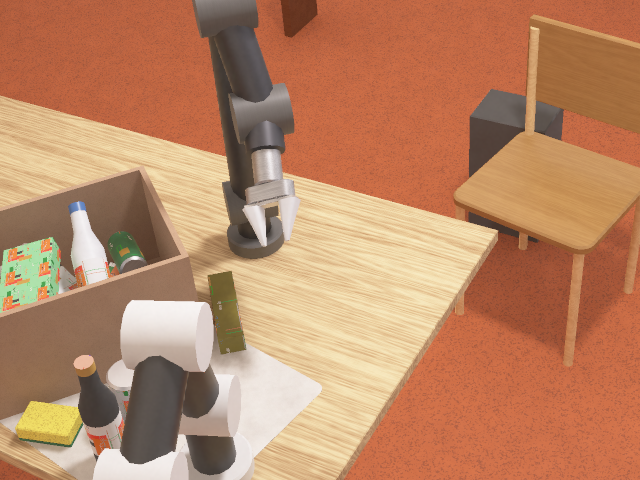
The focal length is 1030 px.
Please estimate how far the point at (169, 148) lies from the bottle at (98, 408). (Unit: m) 0.94 m
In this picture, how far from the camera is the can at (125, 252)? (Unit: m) 1.89 m
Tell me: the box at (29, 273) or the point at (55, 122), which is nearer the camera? The box at (29, 273)
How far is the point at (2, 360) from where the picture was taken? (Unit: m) 1.71 m
